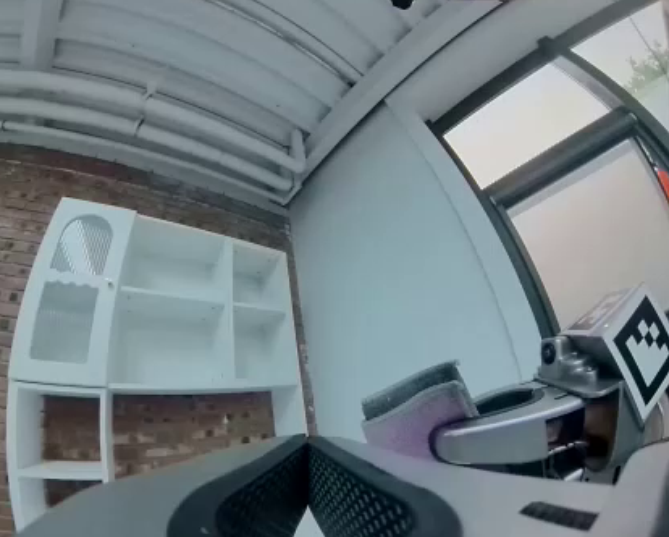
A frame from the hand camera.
**Question:** Which is farther out, the point at 414,209 or the point at 278,481?
**Answer:** point at 414,209

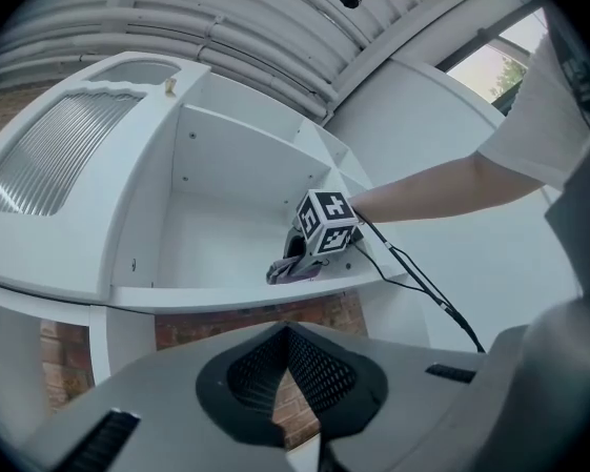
**Question:** Which is farther out, the point at 420,226 or the point at 224,118?
**Answer:** point at 420,226

